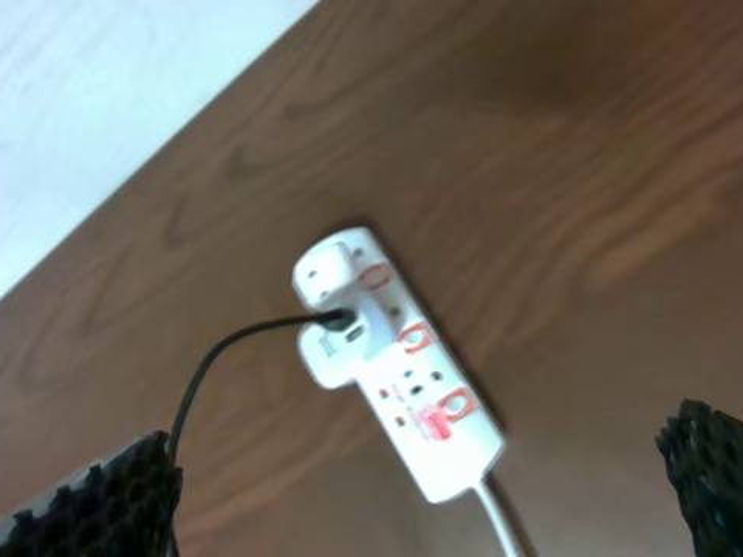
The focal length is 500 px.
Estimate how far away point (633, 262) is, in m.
0.333
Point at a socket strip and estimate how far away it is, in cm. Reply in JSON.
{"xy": [406, 372], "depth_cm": 35.0}
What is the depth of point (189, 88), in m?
0.470
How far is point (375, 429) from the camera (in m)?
0.381
